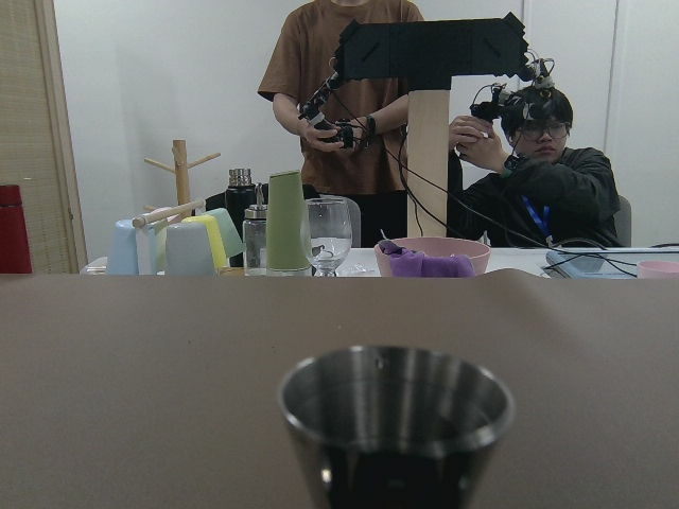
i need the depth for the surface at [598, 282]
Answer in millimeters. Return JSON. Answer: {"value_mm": 597}
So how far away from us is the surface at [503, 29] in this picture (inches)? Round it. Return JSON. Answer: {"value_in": 44}
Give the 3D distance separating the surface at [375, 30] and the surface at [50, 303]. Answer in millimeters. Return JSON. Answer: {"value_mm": 914}
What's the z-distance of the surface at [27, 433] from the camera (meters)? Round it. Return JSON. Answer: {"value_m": 0.31}
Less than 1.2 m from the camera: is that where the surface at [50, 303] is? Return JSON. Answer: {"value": true}
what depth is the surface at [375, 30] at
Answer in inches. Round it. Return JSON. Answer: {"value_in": 45}
